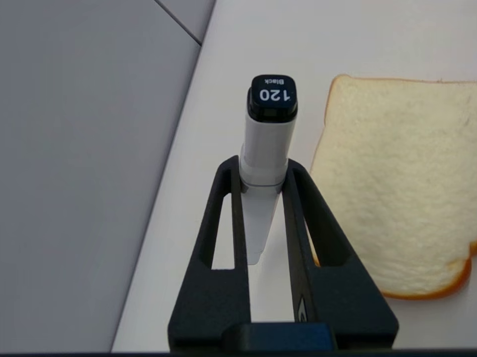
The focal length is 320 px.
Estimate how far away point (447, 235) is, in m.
0.176
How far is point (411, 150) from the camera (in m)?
0.193
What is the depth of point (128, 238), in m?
0.316
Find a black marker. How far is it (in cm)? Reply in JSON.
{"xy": [268, 129], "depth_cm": 9.8}
